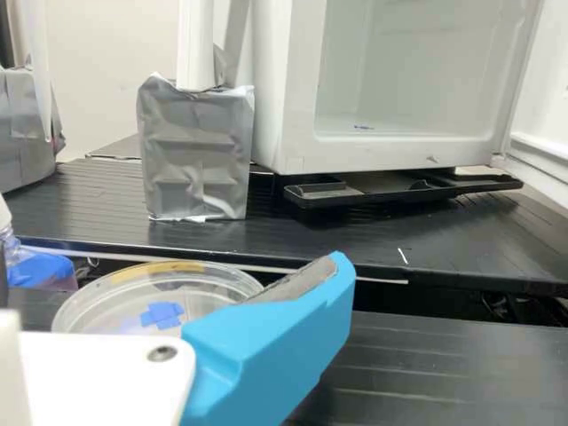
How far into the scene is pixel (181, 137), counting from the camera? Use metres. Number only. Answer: 0.328
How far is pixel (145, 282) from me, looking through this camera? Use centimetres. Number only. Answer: 18.2
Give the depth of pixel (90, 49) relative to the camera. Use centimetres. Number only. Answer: 104.1
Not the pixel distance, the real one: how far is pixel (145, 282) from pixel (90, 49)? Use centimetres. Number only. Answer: 108.0
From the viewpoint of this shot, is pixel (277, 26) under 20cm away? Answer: no
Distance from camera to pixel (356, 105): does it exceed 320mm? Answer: yes
